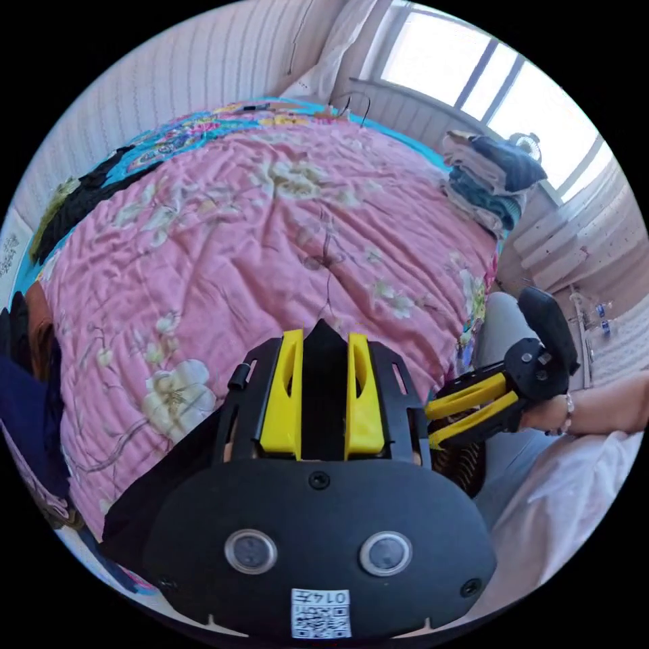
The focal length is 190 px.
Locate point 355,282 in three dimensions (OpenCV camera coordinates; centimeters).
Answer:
(4.0, -6.8, 26.3)

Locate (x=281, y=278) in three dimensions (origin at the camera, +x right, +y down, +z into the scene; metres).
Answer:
(-0.061, -0.069, 0.241)

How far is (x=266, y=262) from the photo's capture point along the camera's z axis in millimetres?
246

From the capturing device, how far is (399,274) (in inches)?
11.32

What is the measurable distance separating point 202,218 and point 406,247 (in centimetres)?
36.9

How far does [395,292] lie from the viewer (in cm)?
27.2

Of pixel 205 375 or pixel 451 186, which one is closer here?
pixel 205 375

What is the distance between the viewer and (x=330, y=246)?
0.906 ft

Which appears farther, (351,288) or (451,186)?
(451,186)

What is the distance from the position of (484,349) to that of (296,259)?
471 millimetres

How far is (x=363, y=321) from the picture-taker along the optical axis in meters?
0.248

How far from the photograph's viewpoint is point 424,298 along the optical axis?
281 millimetres

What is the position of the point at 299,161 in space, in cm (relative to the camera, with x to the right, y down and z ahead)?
(-7.1, -42.7, 36.8)

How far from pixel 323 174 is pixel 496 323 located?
1.816ft

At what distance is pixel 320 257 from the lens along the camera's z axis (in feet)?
0.879

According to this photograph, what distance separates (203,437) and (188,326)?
0.407 ft

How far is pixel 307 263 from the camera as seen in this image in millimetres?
262

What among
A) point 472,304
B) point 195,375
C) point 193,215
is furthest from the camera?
point 472,304

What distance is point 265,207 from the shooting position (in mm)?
296

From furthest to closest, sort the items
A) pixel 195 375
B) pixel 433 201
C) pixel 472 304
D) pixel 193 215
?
pixel 433 201 → pixel 472 304 → pixel 193 215 → pixel 195 375

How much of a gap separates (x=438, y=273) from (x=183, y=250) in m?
0.435

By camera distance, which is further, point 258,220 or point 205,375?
point 258,220

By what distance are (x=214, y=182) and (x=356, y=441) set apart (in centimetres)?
50.6
